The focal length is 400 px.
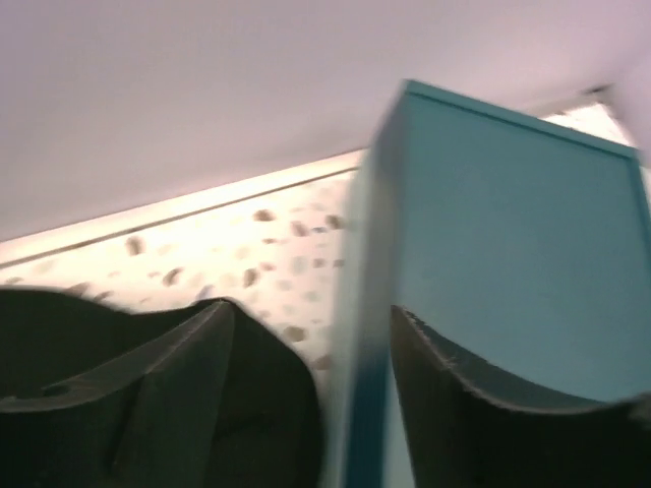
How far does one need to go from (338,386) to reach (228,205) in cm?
21.5

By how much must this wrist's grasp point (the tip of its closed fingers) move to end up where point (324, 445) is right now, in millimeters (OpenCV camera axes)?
(3, 126, 151)

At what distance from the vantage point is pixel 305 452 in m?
0.290

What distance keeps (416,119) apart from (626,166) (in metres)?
0.200

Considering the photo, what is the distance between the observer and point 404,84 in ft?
1.039

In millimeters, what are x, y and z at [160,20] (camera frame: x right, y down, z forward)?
(-104, -136, 236)

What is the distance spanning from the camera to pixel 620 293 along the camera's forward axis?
11.58 inches

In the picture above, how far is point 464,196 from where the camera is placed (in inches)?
11.46

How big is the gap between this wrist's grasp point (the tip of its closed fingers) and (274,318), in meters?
0.247

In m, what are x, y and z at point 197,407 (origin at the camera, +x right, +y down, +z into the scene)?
(-0.038, 0.046, 0.113)

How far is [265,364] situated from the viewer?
0.336 metres

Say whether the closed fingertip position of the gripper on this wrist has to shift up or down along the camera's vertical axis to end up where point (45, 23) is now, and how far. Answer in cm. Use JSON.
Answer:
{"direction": "up", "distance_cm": 14.4}

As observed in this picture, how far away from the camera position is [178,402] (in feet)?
0.322

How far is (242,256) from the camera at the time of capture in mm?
402

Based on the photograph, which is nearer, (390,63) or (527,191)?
(527,191)

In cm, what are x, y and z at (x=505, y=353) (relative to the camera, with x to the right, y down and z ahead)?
(11.1, 6.8, 25.3)

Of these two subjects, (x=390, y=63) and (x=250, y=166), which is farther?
(x=250, y=166)

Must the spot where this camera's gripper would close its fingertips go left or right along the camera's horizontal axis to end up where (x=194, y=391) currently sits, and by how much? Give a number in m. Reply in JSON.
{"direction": "left", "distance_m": 0.030}

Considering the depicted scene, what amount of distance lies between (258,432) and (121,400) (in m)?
0.266

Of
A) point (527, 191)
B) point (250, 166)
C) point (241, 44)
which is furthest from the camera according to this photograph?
point (250, 166)

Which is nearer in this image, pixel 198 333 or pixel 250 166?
pixel 198 333

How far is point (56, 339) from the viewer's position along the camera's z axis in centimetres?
31.2

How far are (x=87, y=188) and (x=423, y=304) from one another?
0.983ft

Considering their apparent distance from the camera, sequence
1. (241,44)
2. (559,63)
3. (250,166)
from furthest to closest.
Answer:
(559,63), (250,166), (241,44)

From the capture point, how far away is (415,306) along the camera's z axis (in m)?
0.251

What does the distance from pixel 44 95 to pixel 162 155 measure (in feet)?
0.347

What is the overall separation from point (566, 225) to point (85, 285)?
1.349 feet
